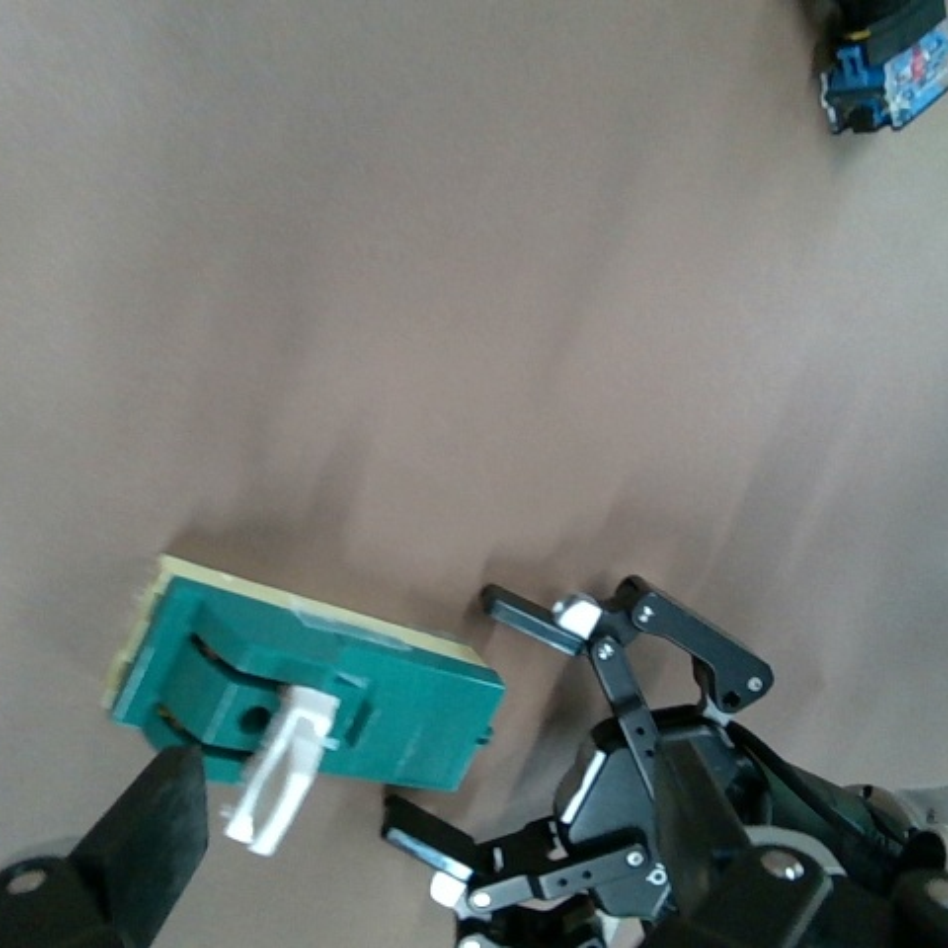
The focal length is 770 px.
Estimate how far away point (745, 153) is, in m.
0.285
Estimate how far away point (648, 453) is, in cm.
30.5
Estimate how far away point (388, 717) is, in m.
0.247
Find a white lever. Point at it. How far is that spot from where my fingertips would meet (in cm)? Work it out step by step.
Where the fingertips would meet: pixel (430, 755), depth ≈ 16.4 cm
White lever: pixel (281, 771), depth ≈ 20.9 cm
Forward = object depth - fingertip depth = 20.9 - 16.4 = 4.5 cm
Right of the fingertips ≈ -4.4 cm
Down from the fingertips ≈ 2.1 cm
Distance = √(forward² + right² + down²) = √(4.5² + (-4.4)² + 2.1²) = 6.6 cm
